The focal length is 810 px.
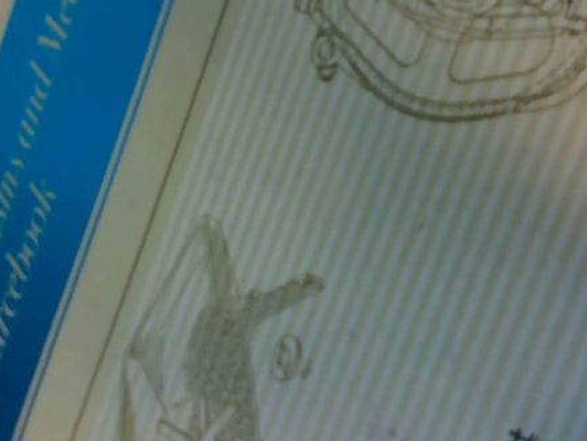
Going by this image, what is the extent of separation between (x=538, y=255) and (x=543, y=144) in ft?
0.061

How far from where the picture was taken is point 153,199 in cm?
16.9

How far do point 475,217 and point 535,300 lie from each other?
0.017 m

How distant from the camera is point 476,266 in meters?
0.136

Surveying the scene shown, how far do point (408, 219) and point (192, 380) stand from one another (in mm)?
54

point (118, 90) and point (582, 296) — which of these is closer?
point (582, 296)

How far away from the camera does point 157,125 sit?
6.70 inches

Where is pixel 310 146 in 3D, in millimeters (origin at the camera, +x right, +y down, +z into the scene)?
(3, -14, 152)

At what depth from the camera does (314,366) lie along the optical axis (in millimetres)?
148

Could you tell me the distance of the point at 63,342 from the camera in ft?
0.588

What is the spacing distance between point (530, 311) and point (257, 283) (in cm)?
5.2

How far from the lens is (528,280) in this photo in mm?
131

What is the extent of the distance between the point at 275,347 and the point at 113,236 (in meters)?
0.045

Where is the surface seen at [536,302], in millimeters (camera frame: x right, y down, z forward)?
(40, 13, 131)

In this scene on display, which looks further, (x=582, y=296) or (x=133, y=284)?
(x=133, y=284)

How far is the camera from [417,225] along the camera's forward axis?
0.141 meters

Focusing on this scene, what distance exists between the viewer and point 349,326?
145mm

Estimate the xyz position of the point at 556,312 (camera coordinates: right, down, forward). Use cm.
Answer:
(4.2, 1.5, 12.9)

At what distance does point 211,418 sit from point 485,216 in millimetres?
66

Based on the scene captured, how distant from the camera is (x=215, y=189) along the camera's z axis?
16.2 cm
